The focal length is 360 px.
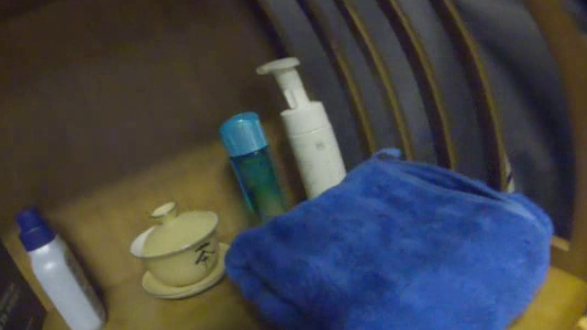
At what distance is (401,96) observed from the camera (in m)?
0.311

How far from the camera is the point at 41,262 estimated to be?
216mm

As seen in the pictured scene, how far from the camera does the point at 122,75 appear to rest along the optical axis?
334 mm

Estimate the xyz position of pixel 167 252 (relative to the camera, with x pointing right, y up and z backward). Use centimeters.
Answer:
(-9.8, -7.9, -26.5)

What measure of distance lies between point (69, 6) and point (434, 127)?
1.222 ft

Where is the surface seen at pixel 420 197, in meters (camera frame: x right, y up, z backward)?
(0.093, -0.020, -0.249)

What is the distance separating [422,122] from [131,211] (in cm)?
30.3

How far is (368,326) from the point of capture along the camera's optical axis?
14.9cm

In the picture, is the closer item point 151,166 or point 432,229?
point 432,229

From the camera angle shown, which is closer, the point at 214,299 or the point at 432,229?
the point at 432,229

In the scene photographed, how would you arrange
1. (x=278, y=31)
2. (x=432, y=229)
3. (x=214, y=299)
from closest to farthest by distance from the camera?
(x=432, y=229), (x=214, y=299), (x=278, y=31)

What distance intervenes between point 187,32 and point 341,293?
0.336 m

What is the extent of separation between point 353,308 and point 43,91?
0.346 m

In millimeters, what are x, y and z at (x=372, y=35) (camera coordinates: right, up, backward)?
(81, 130, -297)

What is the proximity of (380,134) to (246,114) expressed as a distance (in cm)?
13.3

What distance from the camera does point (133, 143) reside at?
1.122ft

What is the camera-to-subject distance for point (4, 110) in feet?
0.895

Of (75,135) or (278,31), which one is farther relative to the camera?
(278,31)

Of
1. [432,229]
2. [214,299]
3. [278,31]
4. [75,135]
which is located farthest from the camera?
[278,31]

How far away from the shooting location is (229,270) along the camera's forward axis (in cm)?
24.7

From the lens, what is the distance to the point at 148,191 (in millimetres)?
351

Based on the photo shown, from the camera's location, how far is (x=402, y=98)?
31.3 cm

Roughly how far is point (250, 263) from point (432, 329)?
133 mm
